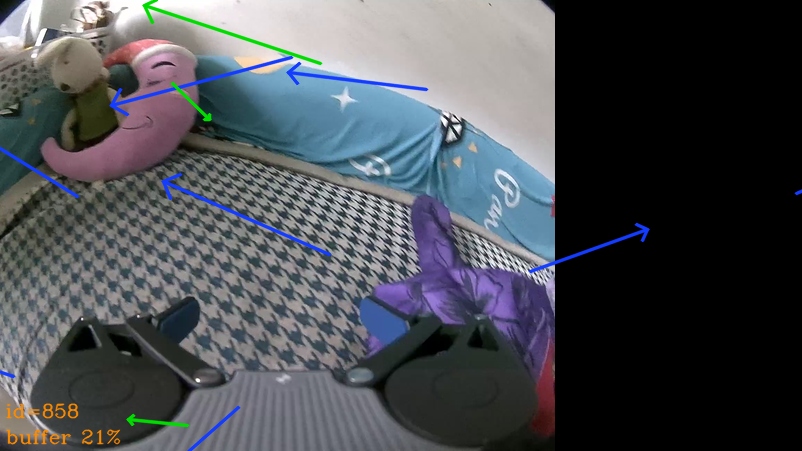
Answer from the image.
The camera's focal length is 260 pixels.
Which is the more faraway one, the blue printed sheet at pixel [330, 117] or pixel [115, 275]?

blue printed sheet at pixel [330, 117]

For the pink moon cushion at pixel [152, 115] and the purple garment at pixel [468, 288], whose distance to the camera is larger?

pink moon cushion

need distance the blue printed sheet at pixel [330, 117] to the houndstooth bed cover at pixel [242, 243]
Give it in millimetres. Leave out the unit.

273

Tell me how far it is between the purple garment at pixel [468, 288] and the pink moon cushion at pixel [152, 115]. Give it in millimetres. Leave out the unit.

457

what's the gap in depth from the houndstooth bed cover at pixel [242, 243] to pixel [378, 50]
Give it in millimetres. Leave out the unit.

72

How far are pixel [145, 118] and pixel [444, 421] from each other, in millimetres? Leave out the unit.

436

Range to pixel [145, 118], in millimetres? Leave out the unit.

321

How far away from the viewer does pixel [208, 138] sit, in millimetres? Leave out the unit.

457

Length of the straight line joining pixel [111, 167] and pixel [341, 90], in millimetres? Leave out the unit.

398

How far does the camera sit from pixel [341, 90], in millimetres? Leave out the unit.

391

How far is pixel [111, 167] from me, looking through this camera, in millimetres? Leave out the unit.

314

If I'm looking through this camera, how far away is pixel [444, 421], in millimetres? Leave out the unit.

36

